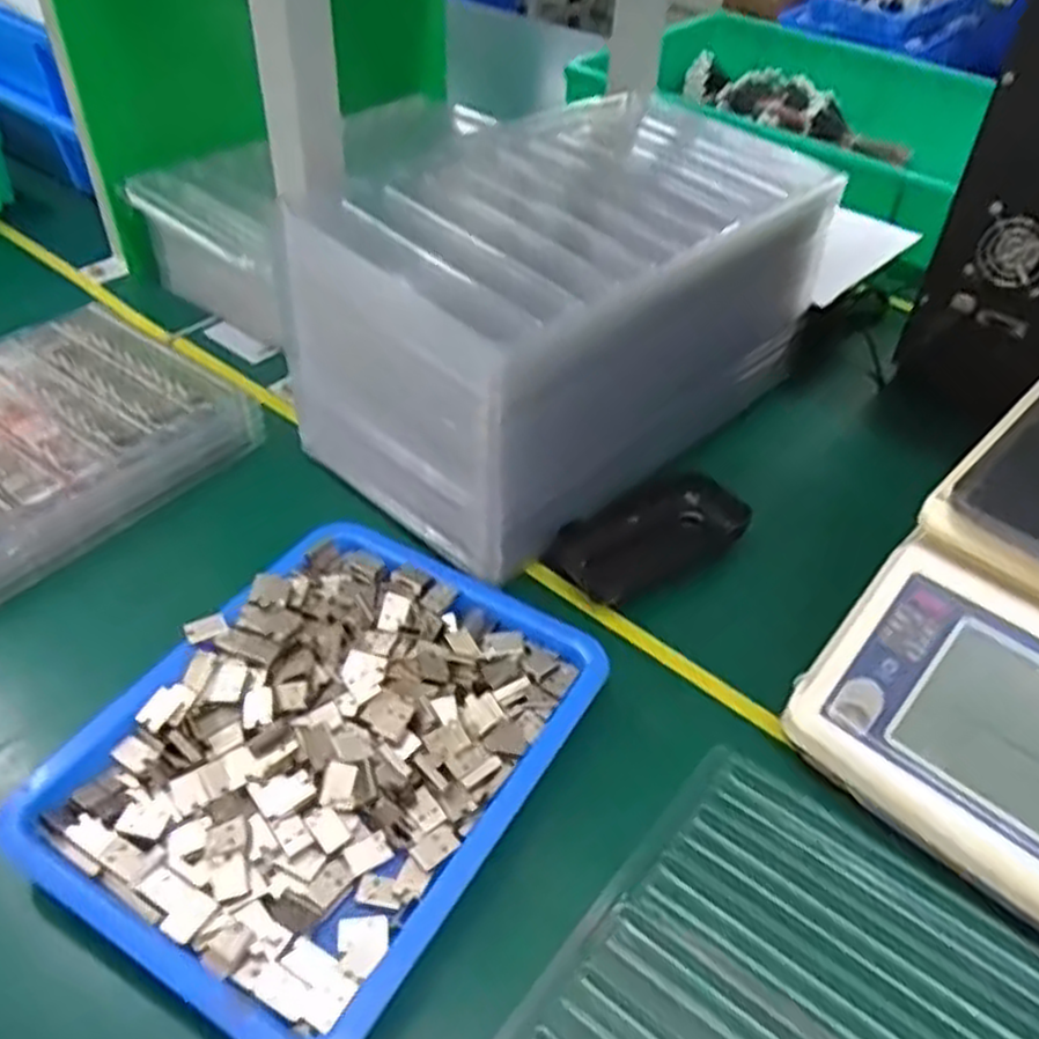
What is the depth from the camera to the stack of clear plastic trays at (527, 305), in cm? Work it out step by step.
Opposite edges: (123, 188), (845, 188)
Physical size across the view ≈ 42.9 cm
Apparent size = 845 - 123 = 722 px
Focal length ≈ 900 px
Depth = focal length · physical size / apparent size = 900 · 42.9 / 722 = 53.5 cm
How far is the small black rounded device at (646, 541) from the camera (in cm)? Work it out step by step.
Opposite edges: (564, 578), (733, 494)
Physical size across the view ≈ 10.4 cm
Apparent size = √((733 - 564)² + (578 - 494)²) = 189 px
Depth = focal length · physical size / apparent size = 900 · 10.4 / 189 = 49.5 cm
